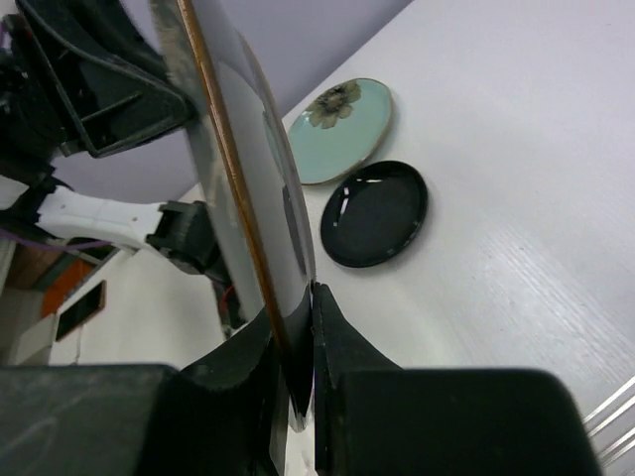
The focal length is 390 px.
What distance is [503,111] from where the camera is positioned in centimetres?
45.5

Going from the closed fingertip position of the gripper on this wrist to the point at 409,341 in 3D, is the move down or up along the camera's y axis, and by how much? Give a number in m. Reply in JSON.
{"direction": "down", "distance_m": 0.082}

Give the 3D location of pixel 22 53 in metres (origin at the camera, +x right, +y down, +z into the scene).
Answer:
(-0.173, -0.109, 0.226)

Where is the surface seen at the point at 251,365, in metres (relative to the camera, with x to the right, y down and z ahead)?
(-0.013, 0.024, 0.074)

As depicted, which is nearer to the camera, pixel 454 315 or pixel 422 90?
pixel 454 315

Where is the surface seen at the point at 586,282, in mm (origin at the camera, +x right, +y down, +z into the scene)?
(226, 35, 328)

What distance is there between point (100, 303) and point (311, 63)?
2.175ft

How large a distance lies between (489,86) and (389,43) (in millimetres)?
234

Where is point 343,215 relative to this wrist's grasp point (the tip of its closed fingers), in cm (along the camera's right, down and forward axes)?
(3.7, -5.2, 36.7)

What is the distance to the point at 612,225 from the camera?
0.336 metres

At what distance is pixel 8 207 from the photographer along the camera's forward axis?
51.4 cm

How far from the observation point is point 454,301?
385 mm

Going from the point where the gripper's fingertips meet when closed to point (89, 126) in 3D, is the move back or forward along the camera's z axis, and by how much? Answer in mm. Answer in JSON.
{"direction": "forward", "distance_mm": 87}

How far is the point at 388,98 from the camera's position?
55.4cm

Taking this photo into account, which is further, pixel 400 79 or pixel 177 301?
pixel 177 301

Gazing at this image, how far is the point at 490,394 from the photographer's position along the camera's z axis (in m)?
0.033

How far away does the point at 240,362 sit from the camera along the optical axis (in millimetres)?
77

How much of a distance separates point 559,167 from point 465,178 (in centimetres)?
9.2

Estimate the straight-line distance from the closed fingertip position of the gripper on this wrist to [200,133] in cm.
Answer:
13.6

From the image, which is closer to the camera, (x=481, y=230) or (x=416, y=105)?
(x=481, y=230)

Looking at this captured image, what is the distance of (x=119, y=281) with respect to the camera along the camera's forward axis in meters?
0.837

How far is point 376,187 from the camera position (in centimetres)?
50.6

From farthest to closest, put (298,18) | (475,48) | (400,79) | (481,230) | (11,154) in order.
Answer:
1. (298,18)
2. (400,79)
3. (475,48)
4. (481,230)
5. (11,154)

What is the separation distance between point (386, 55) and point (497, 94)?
0.772ft

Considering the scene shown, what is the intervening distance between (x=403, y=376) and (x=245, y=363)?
4.9 cm

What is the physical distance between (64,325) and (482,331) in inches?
36.48

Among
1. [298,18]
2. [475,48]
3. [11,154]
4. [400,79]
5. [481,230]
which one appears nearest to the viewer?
[11,154]
